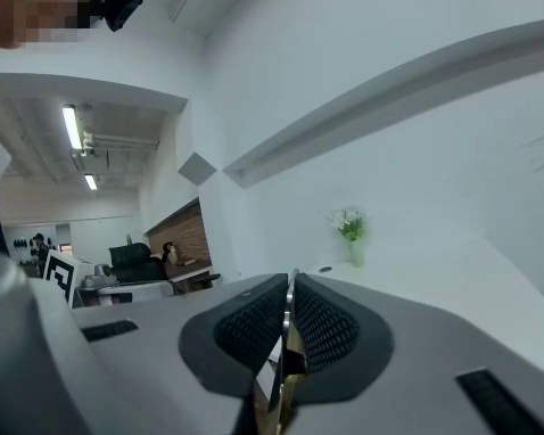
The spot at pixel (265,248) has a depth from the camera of 128.6 cm.
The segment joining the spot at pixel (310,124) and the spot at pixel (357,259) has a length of 72.1 cm.
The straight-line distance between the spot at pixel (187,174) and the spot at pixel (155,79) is 89.4 cm.
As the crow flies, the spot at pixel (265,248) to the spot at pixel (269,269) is 16.1 cm.
